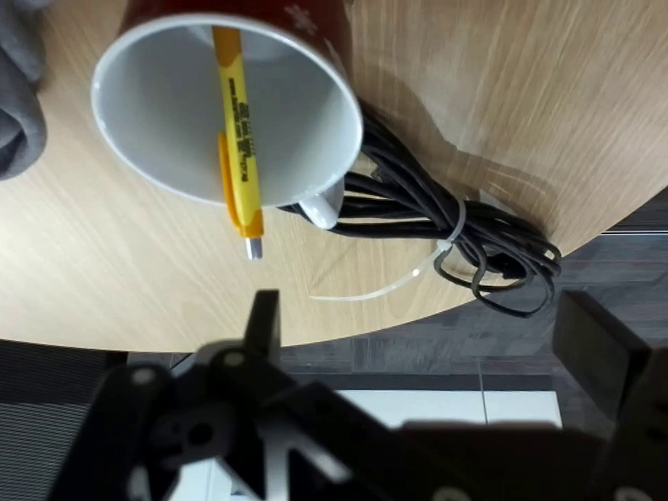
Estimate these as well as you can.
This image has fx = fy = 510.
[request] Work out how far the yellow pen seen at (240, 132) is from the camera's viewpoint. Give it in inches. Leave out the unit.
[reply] 7.8
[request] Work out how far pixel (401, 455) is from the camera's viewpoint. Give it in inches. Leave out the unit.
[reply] 3.1
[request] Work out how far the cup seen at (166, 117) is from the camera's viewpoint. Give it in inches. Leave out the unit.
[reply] 7.9
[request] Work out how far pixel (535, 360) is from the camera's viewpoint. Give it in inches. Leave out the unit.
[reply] 117.2
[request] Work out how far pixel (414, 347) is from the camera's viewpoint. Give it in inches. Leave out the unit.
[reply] 111.2
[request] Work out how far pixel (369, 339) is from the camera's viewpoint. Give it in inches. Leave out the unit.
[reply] 107.7
